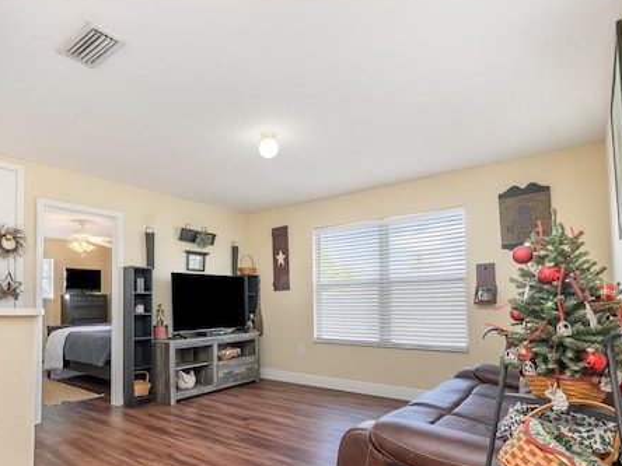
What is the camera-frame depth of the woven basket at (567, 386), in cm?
105.9
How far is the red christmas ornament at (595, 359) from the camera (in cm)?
101.1
